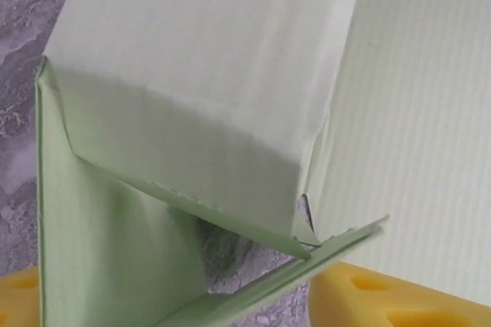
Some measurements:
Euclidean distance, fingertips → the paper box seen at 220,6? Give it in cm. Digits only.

5.8

